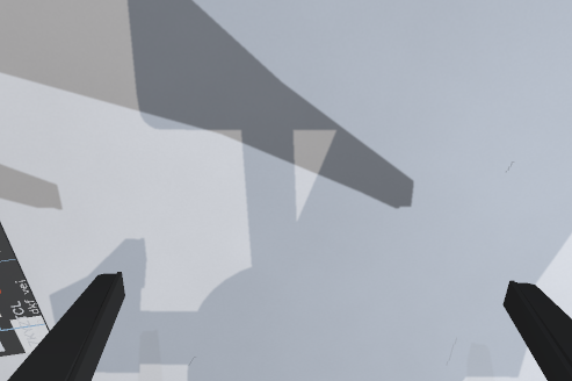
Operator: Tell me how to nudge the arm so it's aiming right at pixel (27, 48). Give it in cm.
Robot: 7.8 left, then 5.6 up
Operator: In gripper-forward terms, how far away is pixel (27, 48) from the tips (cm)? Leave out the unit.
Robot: 2.9
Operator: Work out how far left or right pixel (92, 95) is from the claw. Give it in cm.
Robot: 6.2 left
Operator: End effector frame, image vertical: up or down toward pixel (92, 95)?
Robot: up
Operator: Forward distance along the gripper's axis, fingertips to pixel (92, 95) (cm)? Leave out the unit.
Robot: 2.9
